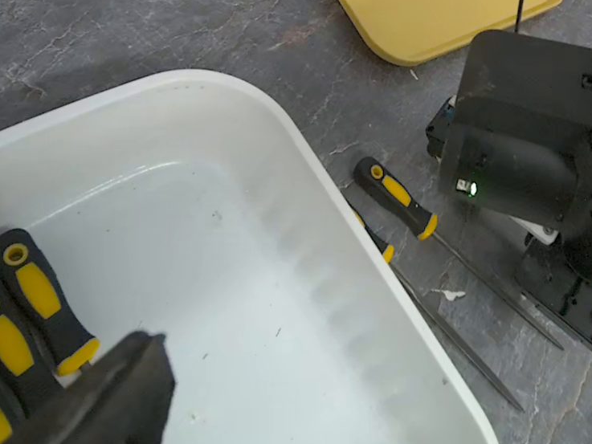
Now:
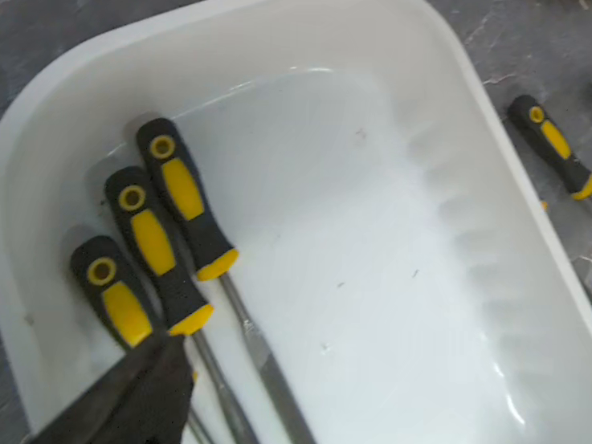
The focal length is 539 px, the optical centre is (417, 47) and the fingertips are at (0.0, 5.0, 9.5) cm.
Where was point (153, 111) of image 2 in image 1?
[5, 224]
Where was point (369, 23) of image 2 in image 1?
[209, 114]
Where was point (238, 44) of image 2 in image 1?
[86, 151]
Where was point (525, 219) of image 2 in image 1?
[364, 261]
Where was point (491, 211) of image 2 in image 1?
[337, 261]
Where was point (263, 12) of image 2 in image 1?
[103, 117]
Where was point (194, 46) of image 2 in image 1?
[41, 158]
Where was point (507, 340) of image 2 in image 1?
[368, 372]
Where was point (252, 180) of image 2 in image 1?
[111, 272]
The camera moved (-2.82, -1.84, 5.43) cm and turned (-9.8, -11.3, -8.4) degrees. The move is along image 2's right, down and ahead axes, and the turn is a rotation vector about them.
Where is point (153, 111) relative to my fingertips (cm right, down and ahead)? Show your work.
In image 1: (5, 224)
Lens distortion: small, but non-square pixels can throw off triangulation
Estimated depth ≈ 21.8 cm
Right of the camera ≈ -10.7 cm
Down from the camera ≈ 2.4 cm
Offset = (right, down, depth) - fingertips = (-10.7, 2.4, 21.8) - (0.0, 5.0, 9.5) = (-10.7, -2.6, 12.3) cm
Between the fingers? no
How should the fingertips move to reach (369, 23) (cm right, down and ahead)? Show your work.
In image 1: (209, 114)
Lens distortion: small
Without the rotation = (209, 114) rotated by (9.8, 11.3, 8.4) degrees = (324, -1)
Shift in x = 324 - 369 = -45 px
Pixels from centre = 324 - 417 = -93 px
Depth = (focal length × move right - pixels from centre × move ahead) / shift = (539 × (-2.82) - (-93) × 5.43) / (-45) = (-1519.98 - (-504.99)) / (-45) = -1014.99 / (-45) = 22.6 cm
Right of the camera = (x - centre x) × depth / focal length = (369 - 417) × 22.6 / 539 = -2.0 cm
Down from the camera = (y - centre y) × depth / focal length = (23 - 47) × 22.6 / 539 = -1.0 cm
Offset = (right, down, depth) - fingertips = (-2.0, -1.0, 22.6) - (0.0, 5.0, 9.5) = (-2.0, -6.0, 13.1) cm
Between the fingers? no
